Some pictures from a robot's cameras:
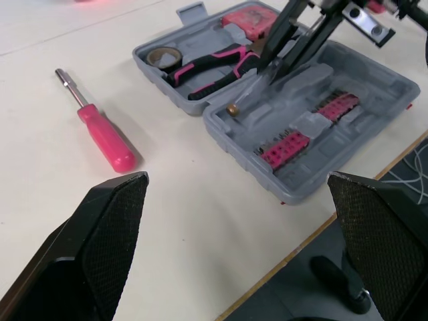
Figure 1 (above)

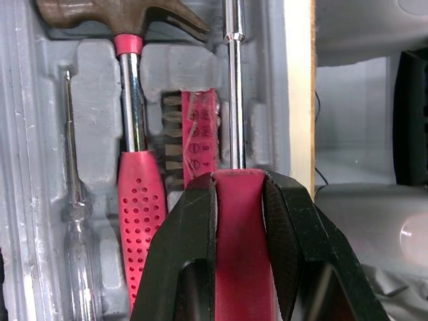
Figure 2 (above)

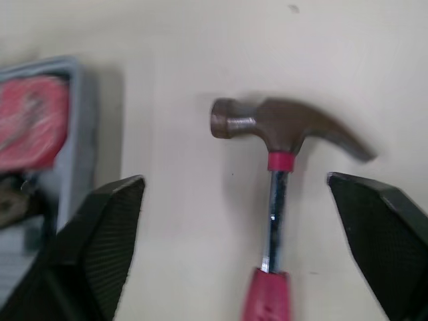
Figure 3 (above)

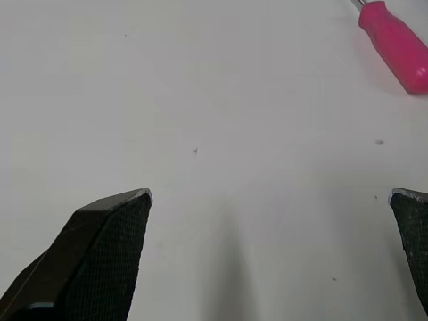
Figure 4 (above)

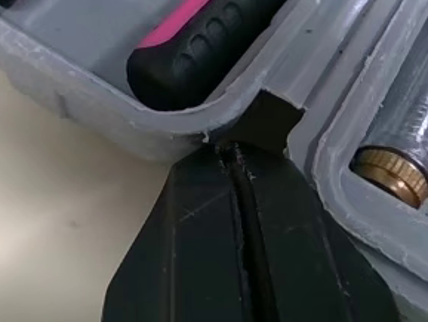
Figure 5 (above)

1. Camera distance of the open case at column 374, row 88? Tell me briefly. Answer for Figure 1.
11 inches, roughly.
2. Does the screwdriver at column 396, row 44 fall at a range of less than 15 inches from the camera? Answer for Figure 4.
yes
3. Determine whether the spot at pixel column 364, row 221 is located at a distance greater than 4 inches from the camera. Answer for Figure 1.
no
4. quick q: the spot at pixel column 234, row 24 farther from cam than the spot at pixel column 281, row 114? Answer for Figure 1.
yes
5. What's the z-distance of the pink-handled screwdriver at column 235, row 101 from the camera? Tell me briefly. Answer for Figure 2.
The camera is 4 inches from the pink-handled screwdriver at column 235, row 101.
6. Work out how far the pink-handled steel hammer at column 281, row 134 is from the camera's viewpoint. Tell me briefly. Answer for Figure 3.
5 inches.
